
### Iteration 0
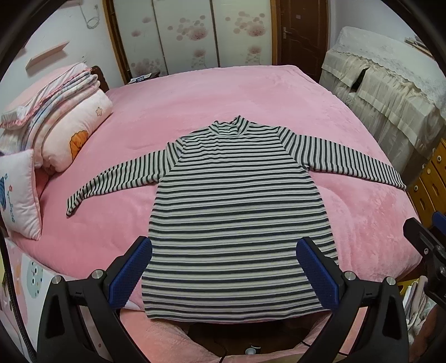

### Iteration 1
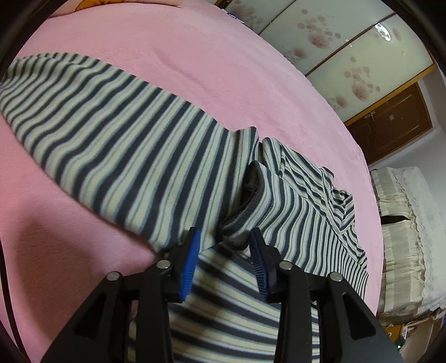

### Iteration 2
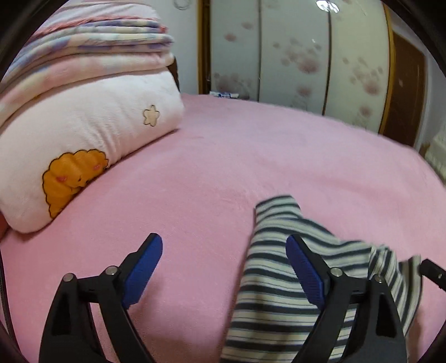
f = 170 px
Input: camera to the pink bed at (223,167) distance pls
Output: 40.9 cm.
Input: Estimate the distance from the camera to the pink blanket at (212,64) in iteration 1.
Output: 23.2 cm.
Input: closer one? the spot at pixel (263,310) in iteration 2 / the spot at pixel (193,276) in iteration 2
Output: The spot at pixel (263,310) in iteration 2.
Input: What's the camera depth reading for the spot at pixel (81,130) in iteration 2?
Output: 23.6 cm.
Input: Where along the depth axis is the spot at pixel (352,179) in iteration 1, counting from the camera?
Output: 44.9 cm.
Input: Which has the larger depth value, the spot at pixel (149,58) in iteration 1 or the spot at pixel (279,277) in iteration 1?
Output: The spot at pixel (149,58) in iteration 1.
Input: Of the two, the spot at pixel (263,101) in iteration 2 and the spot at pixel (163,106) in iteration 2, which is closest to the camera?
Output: The spot at pixel (163,106) in iteration 2.
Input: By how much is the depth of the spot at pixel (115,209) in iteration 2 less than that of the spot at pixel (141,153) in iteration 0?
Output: 29.1 cm.
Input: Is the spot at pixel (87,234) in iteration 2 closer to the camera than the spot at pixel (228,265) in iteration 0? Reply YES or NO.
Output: YES.
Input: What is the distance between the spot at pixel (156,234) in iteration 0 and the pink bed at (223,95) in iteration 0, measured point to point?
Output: 77.9 cm.
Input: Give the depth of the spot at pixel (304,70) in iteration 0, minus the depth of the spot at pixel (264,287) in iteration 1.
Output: 213.6 cm.
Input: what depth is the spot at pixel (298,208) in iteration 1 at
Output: 16.7 cm.
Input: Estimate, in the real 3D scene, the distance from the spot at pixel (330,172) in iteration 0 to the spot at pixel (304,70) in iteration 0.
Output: 290.5 cm.
